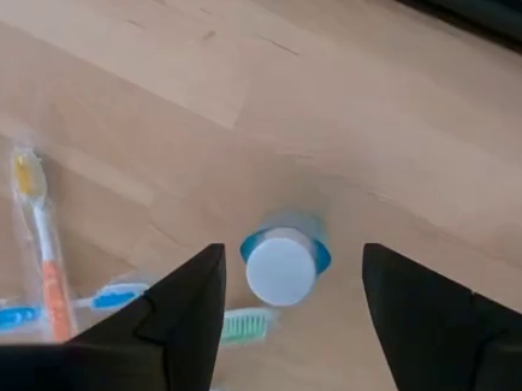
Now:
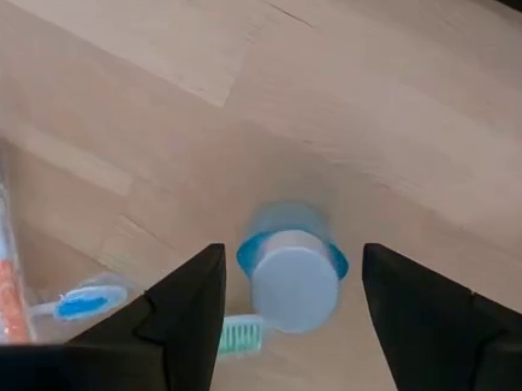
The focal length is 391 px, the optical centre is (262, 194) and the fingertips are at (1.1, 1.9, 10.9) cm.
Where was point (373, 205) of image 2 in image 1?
[364, 210]
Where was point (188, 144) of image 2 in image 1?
[201, 162]
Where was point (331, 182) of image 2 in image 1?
[326, 191]
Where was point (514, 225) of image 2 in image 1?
[491, 228]
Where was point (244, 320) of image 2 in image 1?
[250, 312]
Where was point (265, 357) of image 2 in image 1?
[269, 345]
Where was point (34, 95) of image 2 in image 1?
[76, 123]
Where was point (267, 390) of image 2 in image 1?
[271, 375]
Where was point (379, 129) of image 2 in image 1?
[368, 145]
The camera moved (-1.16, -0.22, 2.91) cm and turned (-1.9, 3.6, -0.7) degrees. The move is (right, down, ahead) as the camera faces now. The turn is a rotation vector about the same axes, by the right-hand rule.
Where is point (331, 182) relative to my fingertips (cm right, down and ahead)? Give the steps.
Match in image 1: (326, 191)
Lens distortion: small
With the camera's turn undone = (326, 191) rotated by (1.9, -3.6, 0.7) degrees = (301, 179)
Disparity in x = 301 − 331 = -30 px
Pixels from centre = 301 − 262 = 39 px
Depth = (focal length × move right − pixels from centre × move ahead) / disparity = (391 × (-1.16) − 39 × 2.91) / (-30) = (-453.56 − 113.49) / (-30) = -567.05 / (-30) = 18.9 cm
Right of the camera = (x − centre x) × depth / focal length = (331 − 262) × 18.9 / 391 = 3.3 cm
Down from the camera = (y − centre y) × depth / focal length = (182 − 194) × 18.9 / 391 = -0.6 cm
Offset = (right, down, depth) − fingertips = (3.3, -0.6, 18.9) − (1.1, 1.9, 10.9) = (2.2, -2.5, 8.0) cm
Between the fingers? no
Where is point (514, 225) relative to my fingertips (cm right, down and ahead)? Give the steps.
Match in image 1: (491, 228)
Lens distortion: small
With the camera's turn undone = (491, 228) rotated by (1.9, -3.6, 0.7) degrees = (458, 217)
Disparity in x = 458 − 514 = -56 px
Pixels from centre = 458 − 262 = 196 px
Depth = (focal length × move right − pixels from centre × move ahead) / disparity = (391 × (-1.16) − 196 × 2.91) / (-56) = (-453.56 − 570.36) / (-56) = -1023.92 / (-56) = 18.3 cm
Right of the camera = (x − centre x) × depth / focal length = (514 − 262) × 18.3 / 391 = 11.8 cm
Down from the camera = (y − centre y) × depth / focal length = (225 − 194) × 18.3 / 391 = 1.5 cm
Offset = (right, down, depth) − fingertips = (11.8, 1.5, 18.3) − (1.1, 1.9, 10.9) = (10.7, -0.4, 7.4) cm
Between the fingers? no
